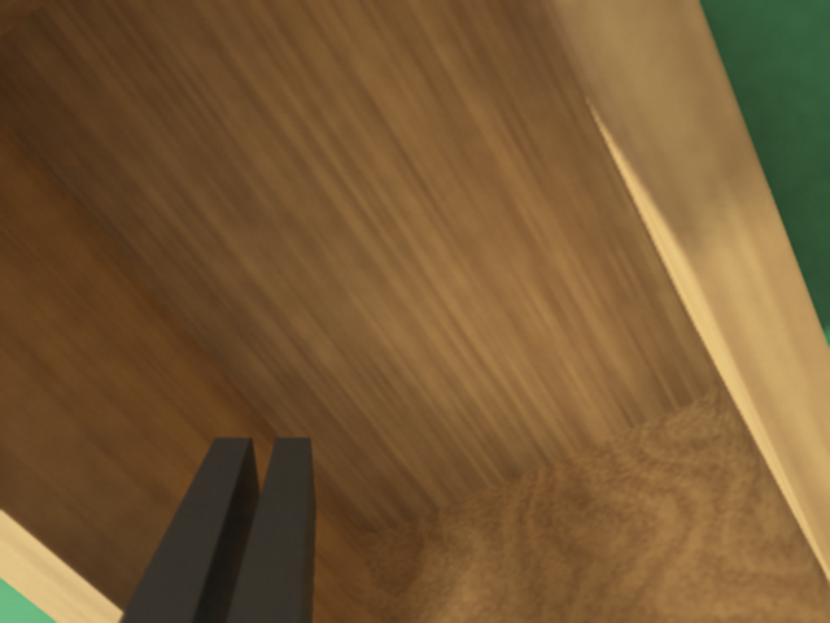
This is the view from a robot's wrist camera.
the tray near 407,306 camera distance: 0.115 m
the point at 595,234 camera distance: 0.109 m
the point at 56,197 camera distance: 0.104 m
